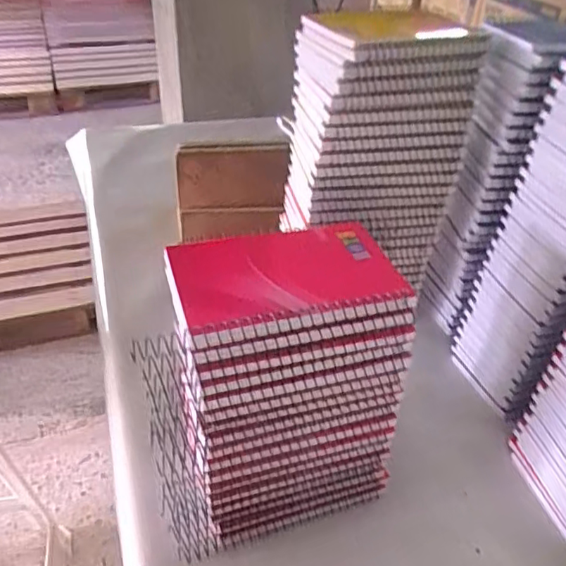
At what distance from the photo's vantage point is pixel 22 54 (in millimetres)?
2028

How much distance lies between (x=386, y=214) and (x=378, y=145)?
0.218 feet

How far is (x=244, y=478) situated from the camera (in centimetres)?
35.9

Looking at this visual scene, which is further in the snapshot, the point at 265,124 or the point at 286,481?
the point at 265,124

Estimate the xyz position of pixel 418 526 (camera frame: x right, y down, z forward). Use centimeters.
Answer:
(9.9, 17.8, 40.7)

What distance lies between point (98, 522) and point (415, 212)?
1.056 metres

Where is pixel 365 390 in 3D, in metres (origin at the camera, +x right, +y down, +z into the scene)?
(0.051, 0.067, 0.346)

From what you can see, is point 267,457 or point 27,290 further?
point 27,290

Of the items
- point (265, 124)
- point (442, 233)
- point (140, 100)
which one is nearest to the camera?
point (442, 233)

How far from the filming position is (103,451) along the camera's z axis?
1.324 meters

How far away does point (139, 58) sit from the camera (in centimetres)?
211.2

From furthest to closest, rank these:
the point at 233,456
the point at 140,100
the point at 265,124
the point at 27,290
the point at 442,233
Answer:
the point at 140,100 > the point at 27,290 > the point at 265,124 > the point at 442,233 > the point at 233,456

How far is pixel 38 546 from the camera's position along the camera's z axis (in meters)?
1.175

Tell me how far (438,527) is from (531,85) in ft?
1.097

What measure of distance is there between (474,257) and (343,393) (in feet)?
0.792

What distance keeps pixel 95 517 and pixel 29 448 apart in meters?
0.245

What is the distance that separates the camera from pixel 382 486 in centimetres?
41.5

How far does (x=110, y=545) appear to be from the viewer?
115.9cm

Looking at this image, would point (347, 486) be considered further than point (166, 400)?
Yes

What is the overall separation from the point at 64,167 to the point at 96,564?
4.821 ft

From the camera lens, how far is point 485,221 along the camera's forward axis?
1.613 ft

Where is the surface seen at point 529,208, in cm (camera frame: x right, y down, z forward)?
(18.8, -5.7, 42.6)

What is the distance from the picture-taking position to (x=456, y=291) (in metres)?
0.549
